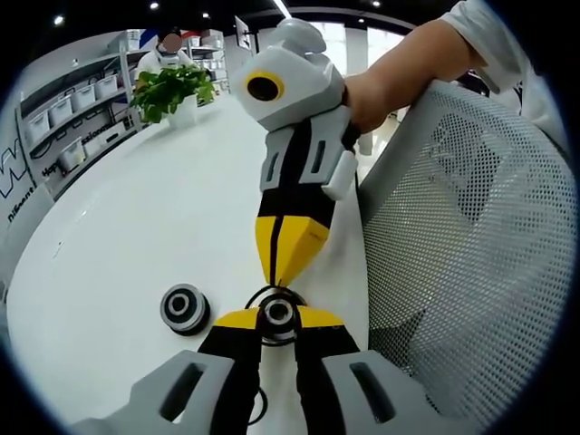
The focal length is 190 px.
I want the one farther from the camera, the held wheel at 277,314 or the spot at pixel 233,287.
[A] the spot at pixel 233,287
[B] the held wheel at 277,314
A
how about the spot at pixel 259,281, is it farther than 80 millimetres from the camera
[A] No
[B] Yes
B
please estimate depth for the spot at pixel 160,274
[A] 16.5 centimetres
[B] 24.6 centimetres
A
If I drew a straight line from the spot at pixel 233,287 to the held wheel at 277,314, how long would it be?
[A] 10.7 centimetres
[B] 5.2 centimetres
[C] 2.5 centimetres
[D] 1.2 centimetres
B
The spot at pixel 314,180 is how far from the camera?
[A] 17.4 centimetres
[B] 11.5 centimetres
B
